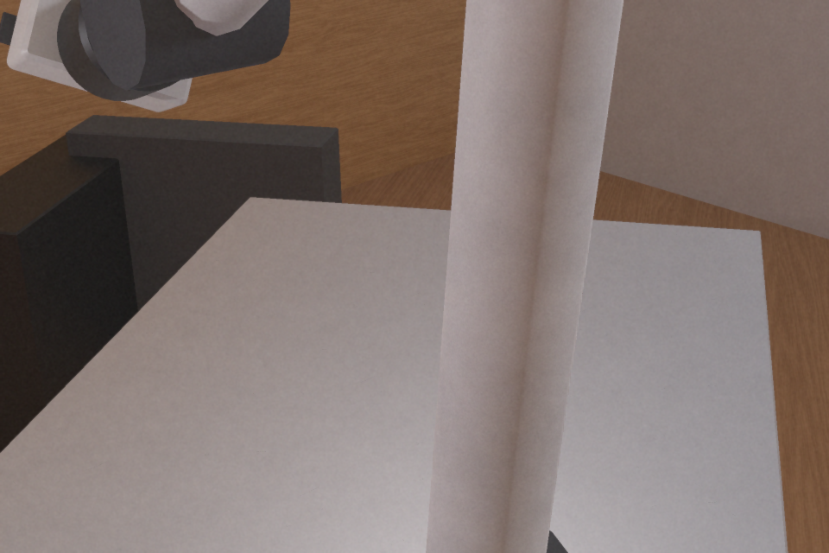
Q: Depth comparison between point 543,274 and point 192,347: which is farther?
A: point 192,347
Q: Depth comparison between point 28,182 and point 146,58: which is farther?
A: point 28,182
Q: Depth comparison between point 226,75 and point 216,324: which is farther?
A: point 226,75
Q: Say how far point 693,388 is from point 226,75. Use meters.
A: 2.69 metres
